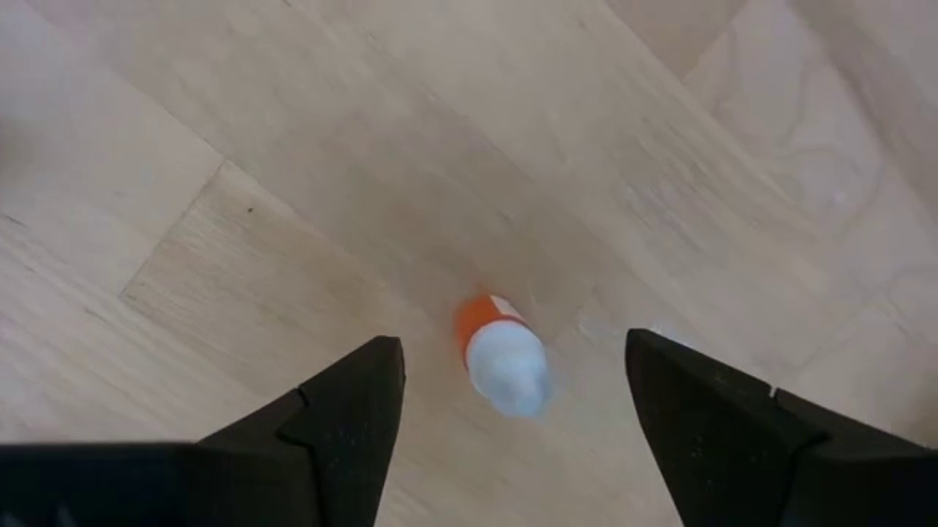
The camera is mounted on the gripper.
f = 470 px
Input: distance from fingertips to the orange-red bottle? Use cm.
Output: 0.8 cm.
